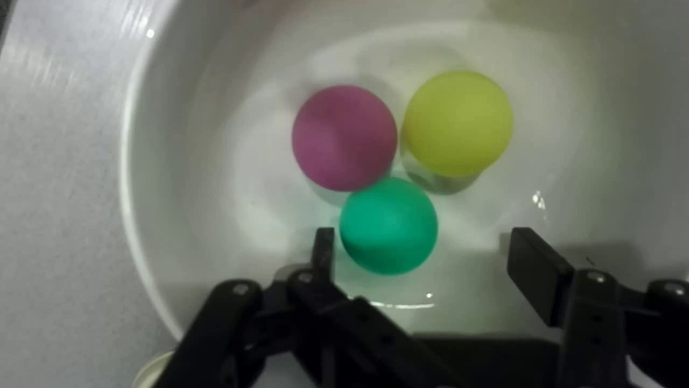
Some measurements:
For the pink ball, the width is 1.5in.
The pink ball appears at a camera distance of 5.3in.
